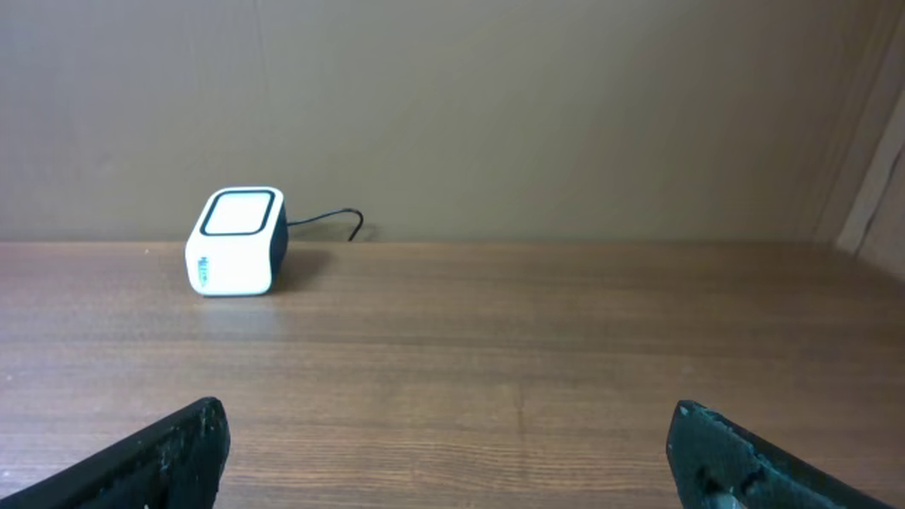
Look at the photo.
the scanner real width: 10.4 centimeters.
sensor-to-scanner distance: 48.2 centimeters.
